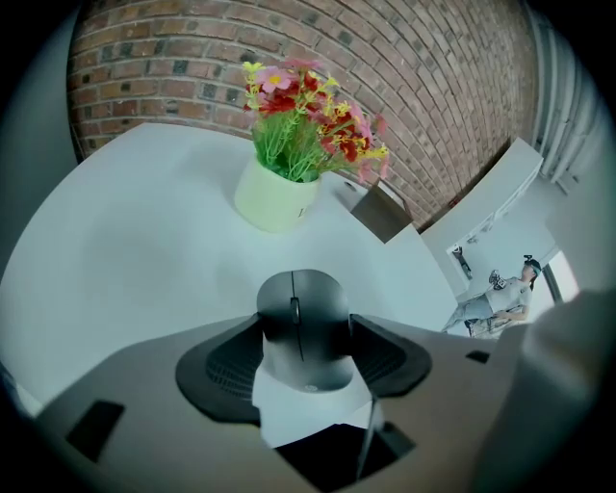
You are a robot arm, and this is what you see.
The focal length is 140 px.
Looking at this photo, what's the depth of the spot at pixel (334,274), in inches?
8.2 inches or so.
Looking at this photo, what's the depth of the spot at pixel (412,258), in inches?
16.2 inches or so.
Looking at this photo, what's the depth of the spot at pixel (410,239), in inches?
20.5 inches or so.
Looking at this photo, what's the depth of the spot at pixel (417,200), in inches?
31.9 inches or so.
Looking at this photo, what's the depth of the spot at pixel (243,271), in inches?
5.8 inches or so.
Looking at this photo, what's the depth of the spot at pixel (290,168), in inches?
6.0 inches or so.
